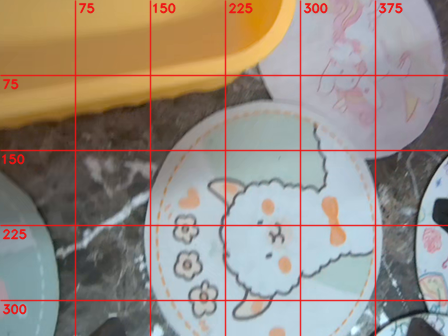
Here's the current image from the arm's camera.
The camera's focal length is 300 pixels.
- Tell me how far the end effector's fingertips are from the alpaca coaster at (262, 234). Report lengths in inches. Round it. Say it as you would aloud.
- five inches
